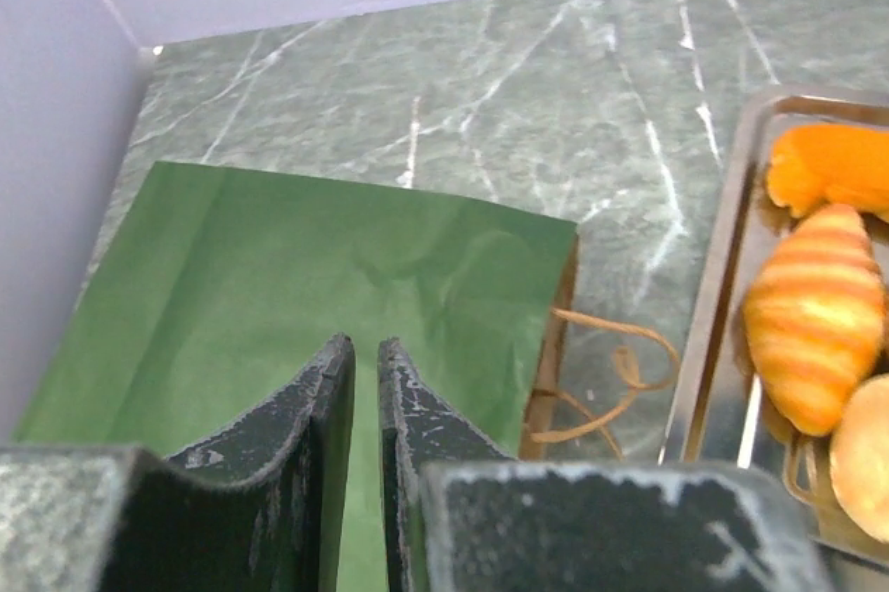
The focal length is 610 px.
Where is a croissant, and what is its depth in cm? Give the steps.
Position in the image: (815, 298)
Edge pixels: (767, 394), (870, 239)
Size in the image = sqrt((870 - 767)^2 + (394 - 239)^2) = 186 px
Real size ≈ 10.8 cm
Depth = focal length * real size / size in the image = 610 * 10.8 / 186 = 35.4 cm
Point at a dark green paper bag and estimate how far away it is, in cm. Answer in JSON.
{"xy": [260, 260], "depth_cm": 33.9}
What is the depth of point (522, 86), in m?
0.50
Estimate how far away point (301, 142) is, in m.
0.53
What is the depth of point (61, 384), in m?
0.33
